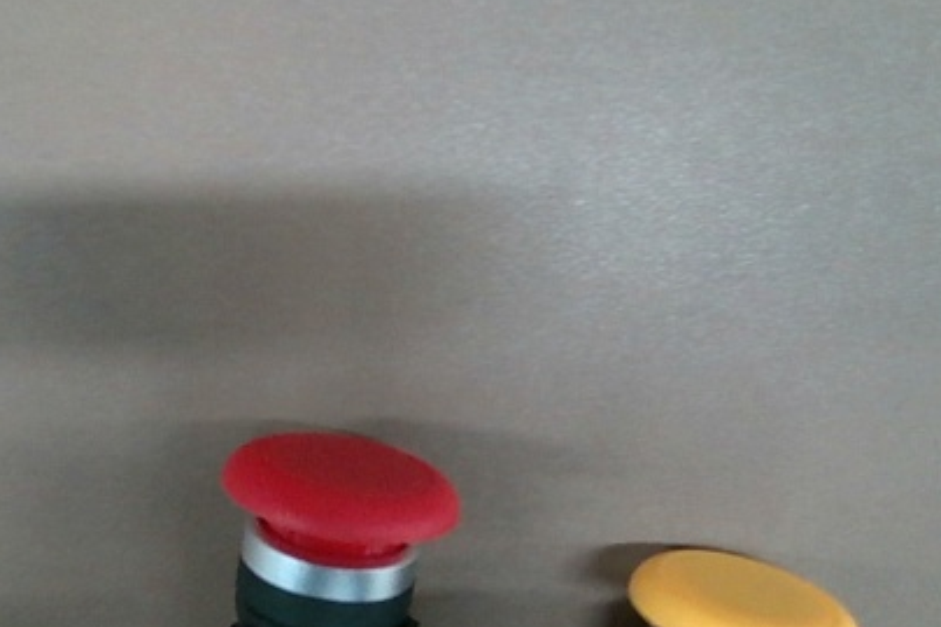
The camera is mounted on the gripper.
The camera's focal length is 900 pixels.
If this image loads line by line from the top down, which of the glossy red-capped button at (348,502) or the yellow-capped button at (741,621) appears on screen first? Answer: The glossy red-capped button
Facing the camera, which way do I nudge the yellow-capped button at (741,621) so it gets nearer the glossy red-capped button at (348,502), my left or right? Answer: Right
Suppose a toss meant for the yellow-capped button at (741,621) hit the glossy red-capped button at (348,502) instead. Did it go wide to the right or left of the target, as seen by the camera? Answer: Left
